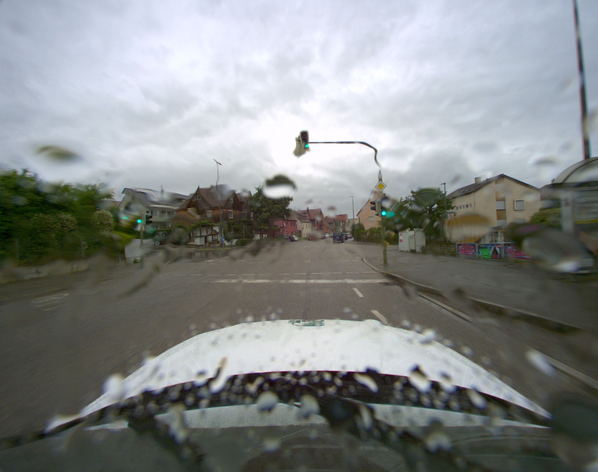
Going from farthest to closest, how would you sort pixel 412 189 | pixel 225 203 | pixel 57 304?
pixel 225 203 → pixel 412 189 → pixel 57 304

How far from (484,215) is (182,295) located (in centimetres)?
4140

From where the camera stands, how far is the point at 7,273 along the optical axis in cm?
806

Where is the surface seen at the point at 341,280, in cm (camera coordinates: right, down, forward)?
(129, 152, 751)

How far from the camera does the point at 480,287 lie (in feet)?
17.4

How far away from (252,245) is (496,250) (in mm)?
30143

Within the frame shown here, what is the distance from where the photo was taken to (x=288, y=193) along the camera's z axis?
3905 centimetres

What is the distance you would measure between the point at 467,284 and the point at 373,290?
7.56 feet

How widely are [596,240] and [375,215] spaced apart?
47.9 meters

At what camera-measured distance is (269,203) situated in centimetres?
3779

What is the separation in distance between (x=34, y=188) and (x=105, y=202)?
198 inches

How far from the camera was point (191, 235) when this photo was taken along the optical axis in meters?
38.3

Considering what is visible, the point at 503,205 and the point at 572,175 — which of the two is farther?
the point at 503,205

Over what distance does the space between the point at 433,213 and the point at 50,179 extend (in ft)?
122

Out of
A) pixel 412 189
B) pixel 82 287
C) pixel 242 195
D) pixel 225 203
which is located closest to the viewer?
pixel 82 287

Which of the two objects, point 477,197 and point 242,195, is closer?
point 477,197

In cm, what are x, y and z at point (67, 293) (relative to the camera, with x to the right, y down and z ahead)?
(-663, 162, 628)

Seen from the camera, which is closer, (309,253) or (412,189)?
(309,253)

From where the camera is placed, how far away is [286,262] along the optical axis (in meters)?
12.7

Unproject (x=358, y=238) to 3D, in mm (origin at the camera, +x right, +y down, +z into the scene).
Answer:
(9562, 621, 38522)

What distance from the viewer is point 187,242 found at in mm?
37830

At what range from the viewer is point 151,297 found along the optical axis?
5.68 meters

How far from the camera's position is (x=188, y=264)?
12.7 m
